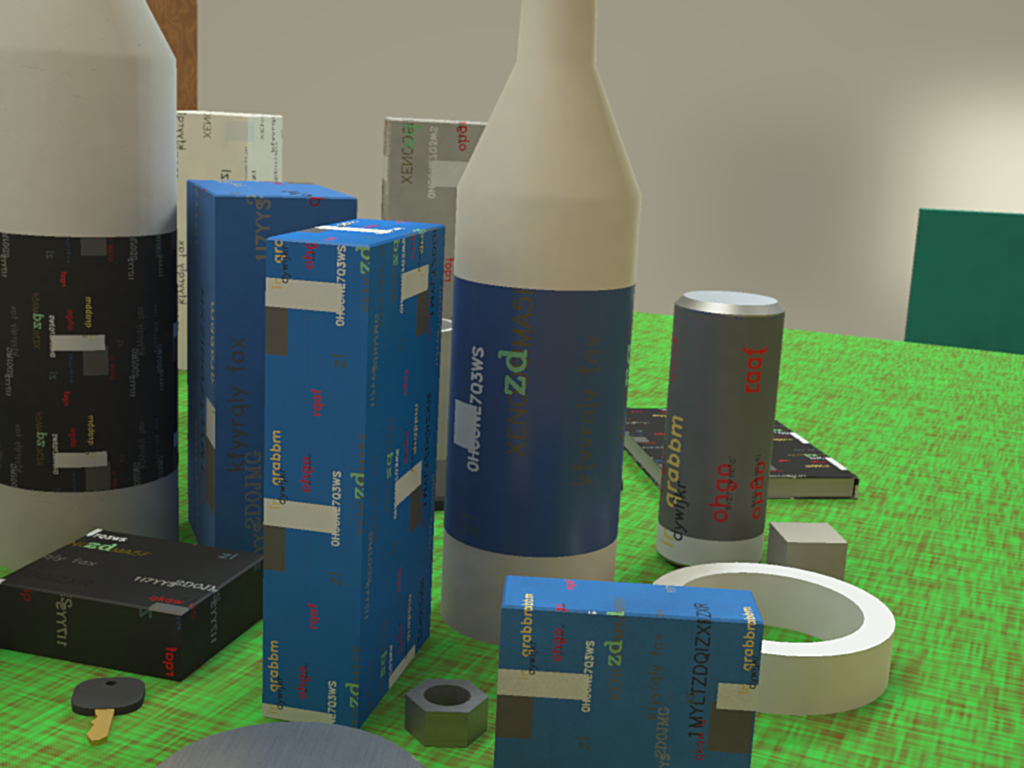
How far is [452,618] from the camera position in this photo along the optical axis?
547mm

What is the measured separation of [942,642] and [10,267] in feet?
1.436

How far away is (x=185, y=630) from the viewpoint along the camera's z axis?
0.483m

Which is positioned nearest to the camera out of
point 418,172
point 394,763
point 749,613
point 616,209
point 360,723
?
point 394,763

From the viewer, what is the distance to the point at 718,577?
56.1 cm

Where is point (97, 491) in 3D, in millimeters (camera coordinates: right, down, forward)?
(-187, 49, 579)

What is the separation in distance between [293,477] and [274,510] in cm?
1.4

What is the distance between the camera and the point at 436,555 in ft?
2.084

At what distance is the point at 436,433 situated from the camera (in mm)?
517

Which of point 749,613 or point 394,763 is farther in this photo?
point 749,613

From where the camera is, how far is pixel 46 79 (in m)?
0.537

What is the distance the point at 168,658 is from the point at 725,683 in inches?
8.38

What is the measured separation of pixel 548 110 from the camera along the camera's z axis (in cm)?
49.9

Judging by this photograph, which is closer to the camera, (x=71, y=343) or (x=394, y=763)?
(x=394, y=763)

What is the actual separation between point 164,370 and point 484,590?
0.615 feet

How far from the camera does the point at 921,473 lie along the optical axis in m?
0.831

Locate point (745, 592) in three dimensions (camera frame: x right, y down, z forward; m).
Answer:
(0.077, 0.069, 0.423)
